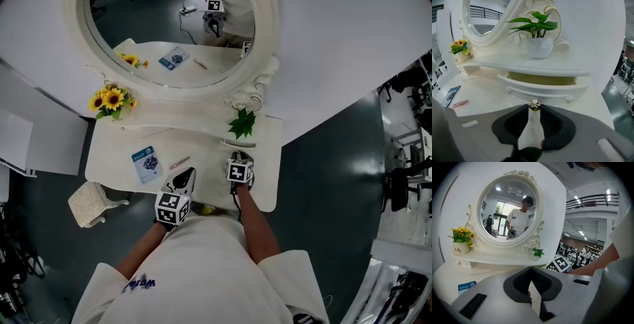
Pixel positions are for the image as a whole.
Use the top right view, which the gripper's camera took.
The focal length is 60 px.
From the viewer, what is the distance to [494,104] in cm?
14.8

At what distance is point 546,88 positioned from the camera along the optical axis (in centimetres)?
9.6

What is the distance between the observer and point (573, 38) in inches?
5.55

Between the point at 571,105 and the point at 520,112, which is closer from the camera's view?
the point at 520,112

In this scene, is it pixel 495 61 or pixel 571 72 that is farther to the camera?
pixel 495 61

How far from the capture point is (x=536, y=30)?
81mm

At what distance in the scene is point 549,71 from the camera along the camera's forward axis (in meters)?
0.09

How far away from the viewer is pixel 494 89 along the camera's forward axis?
189 mm

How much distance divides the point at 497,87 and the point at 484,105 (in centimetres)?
7.6

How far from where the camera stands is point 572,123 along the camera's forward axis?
0.05 meters

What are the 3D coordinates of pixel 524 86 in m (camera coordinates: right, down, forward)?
(-0.015, 0.010, 0.103)

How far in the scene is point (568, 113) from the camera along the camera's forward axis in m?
0.07

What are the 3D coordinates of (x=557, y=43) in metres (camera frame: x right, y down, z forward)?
(0.079, -0.117, 0.159)

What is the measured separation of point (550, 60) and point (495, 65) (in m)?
0.12

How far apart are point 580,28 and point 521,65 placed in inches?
8.80

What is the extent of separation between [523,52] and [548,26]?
0.14m

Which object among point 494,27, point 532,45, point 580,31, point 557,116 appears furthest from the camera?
point 494,27
